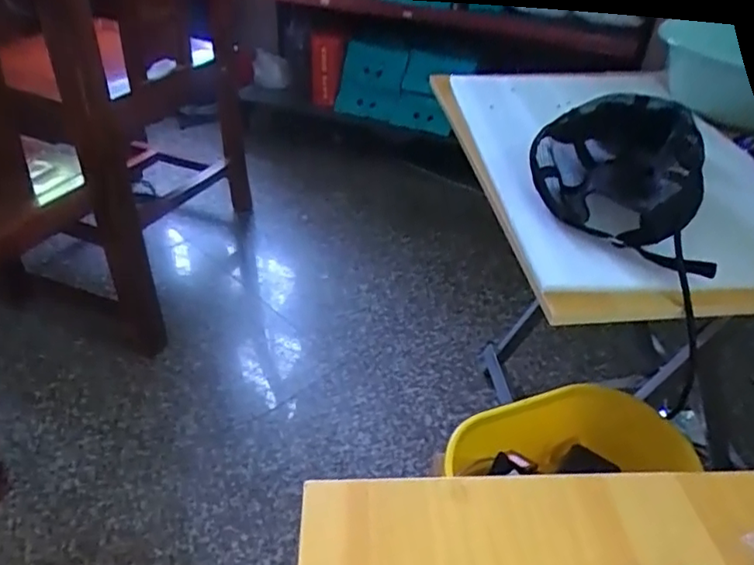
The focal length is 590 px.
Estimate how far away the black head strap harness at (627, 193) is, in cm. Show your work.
Endpoints: (660, 97), (660, 266)
True size ~ 16.8 cm
Apparent size = 266 - 97 = 169 px
Distance from the camera = focal length * true size / apparent size = 590 * 16.8 / 169 = 58.7 cm
